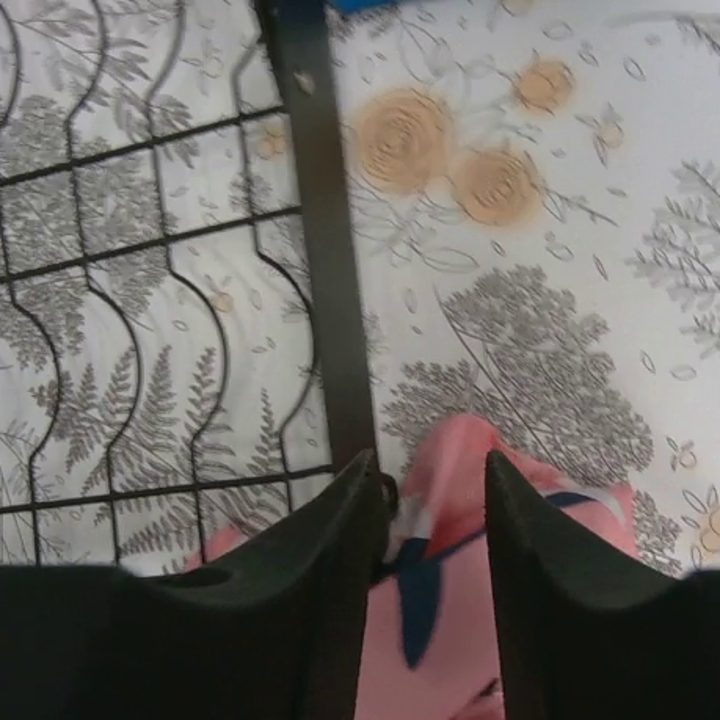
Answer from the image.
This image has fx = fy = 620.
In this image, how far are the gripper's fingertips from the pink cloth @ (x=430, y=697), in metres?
0.061 metres
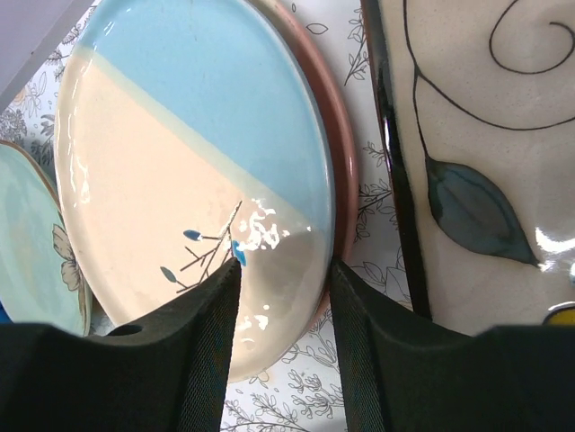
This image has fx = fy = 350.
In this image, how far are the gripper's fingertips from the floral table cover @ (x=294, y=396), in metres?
0.098 metres
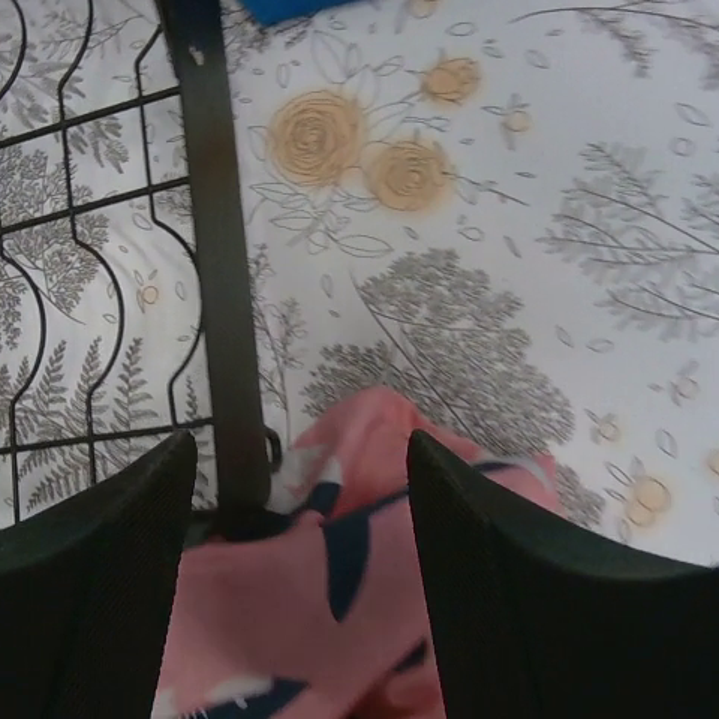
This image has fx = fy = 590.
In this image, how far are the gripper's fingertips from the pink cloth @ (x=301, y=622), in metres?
0.045 metres
